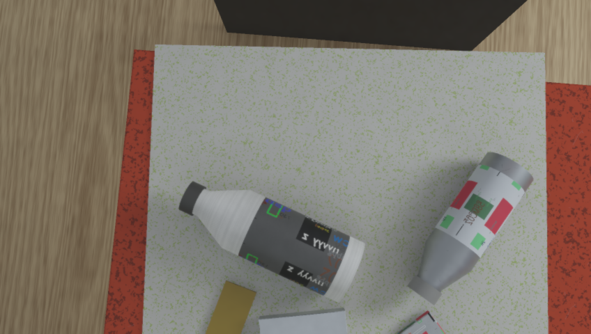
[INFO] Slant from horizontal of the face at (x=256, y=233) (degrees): 4
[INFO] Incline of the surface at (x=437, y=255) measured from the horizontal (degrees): 42
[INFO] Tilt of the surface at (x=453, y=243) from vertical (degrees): 69
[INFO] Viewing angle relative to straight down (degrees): 4
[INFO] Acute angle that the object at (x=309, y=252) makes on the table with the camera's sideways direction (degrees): 25
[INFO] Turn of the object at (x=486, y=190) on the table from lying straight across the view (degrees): 54
